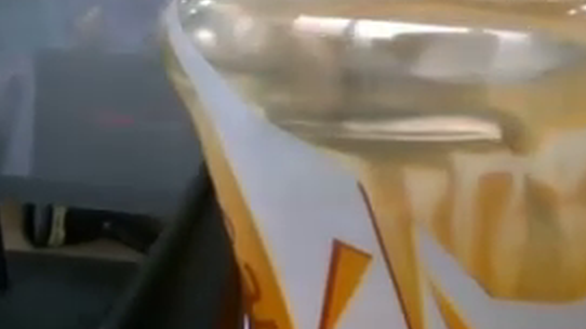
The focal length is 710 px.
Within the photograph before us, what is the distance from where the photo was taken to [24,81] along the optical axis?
48.7cm

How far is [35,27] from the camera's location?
0.484m

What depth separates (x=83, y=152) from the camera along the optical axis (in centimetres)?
47.8

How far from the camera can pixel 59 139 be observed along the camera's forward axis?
0.482 m

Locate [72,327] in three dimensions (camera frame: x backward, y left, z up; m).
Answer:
(-0.514, 0.157, -0.117)

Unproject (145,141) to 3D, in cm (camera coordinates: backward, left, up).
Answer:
(-46.7, 9.5, 1.4)

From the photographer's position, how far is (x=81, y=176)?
479 mm

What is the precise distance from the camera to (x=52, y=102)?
1.582ft

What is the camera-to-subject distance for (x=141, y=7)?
1.528ft

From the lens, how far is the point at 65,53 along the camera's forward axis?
0.479 metres
